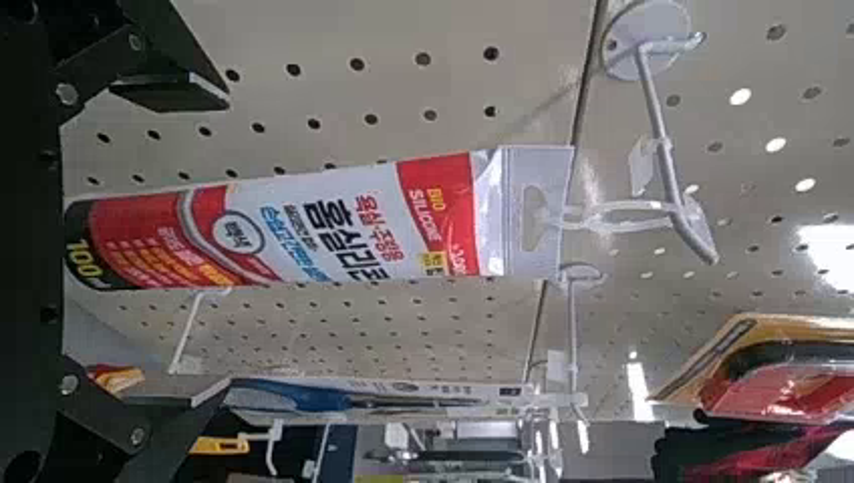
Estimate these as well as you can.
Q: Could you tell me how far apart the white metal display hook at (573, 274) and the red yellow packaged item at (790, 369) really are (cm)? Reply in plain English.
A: roughly 12.9 cm
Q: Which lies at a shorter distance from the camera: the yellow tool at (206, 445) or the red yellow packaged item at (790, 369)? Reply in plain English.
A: The red yellow packaged item is closer.
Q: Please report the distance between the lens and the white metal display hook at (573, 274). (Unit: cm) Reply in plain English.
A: The camera is 30.9 cm from the white metal display hook at (573, 274).
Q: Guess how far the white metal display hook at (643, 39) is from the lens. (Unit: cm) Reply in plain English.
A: 17.3 cm or so.
